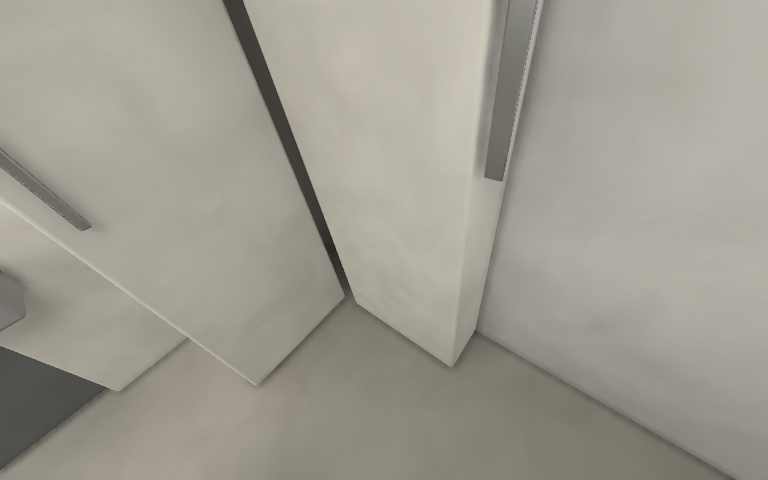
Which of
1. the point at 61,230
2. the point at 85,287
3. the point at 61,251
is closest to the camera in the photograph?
the point at 61,230

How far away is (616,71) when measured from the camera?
0.625 m

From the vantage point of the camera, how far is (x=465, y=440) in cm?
135.2

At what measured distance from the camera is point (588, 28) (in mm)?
612

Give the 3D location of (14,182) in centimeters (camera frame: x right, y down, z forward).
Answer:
(-95.0, -14.8, 69.3)

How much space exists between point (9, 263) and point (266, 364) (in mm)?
1253

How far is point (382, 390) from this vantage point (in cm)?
156.7

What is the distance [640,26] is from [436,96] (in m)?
0.434

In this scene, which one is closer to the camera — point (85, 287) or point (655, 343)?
point (655, 343)

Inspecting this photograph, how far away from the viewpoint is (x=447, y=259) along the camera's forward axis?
3.192 feet

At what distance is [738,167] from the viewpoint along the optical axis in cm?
59.6

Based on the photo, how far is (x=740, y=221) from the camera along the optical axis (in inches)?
25.48

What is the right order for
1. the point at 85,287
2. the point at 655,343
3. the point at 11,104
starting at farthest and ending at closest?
the point at 85,287 > the point at 655,343 > the point at 11,104

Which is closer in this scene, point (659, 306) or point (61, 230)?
point (61, 230)

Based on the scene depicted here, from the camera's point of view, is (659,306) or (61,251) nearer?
(659,306)

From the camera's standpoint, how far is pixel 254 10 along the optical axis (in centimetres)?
82.3

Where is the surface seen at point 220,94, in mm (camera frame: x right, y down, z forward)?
(-586, -522, 966)

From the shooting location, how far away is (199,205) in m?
1.046

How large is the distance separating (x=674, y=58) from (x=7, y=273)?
2.463 m

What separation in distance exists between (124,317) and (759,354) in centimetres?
281.7

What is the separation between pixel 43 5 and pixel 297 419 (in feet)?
5.986

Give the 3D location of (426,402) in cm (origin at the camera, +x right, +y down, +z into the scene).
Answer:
(23.6, 90.1, 149.4)

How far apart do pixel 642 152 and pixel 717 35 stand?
0.789ft
